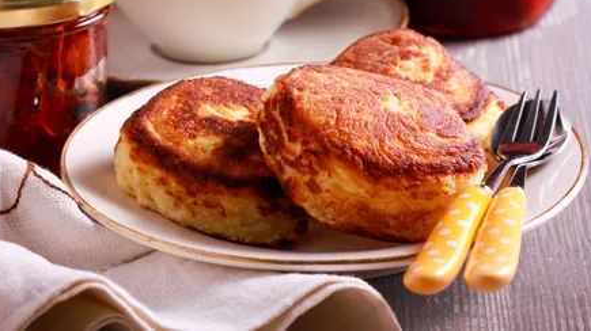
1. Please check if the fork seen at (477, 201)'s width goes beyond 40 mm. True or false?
False
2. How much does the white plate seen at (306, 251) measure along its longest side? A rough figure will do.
171 mm
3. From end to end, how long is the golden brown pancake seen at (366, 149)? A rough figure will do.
77 mm
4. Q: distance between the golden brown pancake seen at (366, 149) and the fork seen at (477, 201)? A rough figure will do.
42 mm
